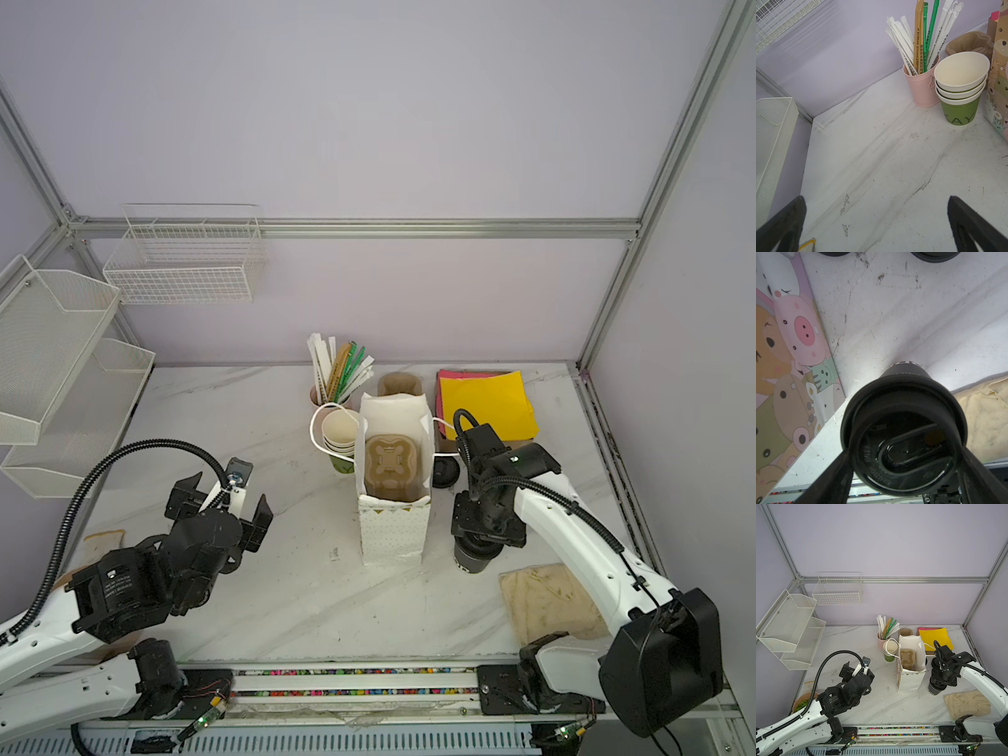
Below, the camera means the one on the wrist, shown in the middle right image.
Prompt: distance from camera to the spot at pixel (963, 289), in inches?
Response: Approx. 6.0 in

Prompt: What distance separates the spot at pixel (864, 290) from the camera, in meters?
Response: Approx. 0.176 m

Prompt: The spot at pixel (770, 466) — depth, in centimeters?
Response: Approx. 11.2 cm

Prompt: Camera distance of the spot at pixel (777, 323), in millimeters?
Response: Approx. 135 mm

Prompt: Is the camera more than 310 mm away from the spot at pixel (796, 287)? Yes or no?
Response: No

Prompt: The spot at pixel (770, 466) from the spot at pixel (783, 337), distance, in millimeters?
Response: Approx. 94 mm

